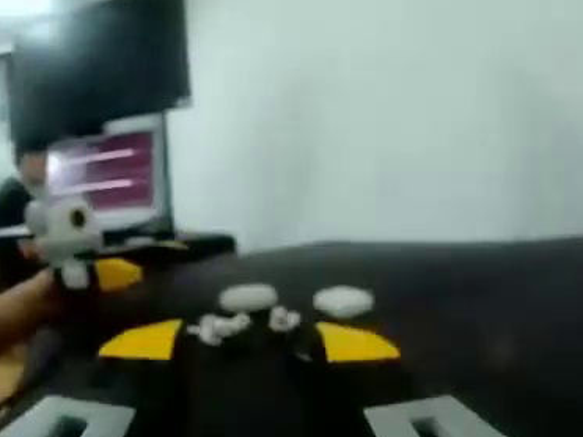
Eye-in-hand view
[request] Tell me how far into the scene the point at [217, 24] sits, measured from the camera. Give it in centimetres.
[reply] 143.3 centimetres.
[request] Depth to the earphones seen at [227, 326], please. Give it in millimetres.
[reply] 293 millimetres.
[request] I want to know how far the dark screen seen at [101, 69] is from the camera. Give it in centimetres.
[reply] 70.4 centimetres.
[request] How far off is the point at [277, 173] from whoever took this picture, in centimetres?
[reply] 118.6 centimetres.
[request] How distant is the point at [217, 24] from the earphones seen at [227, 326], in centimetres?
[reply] 159.2 centimetres.
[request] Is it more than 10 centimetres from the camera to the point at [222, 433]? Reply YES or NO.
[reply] YES.
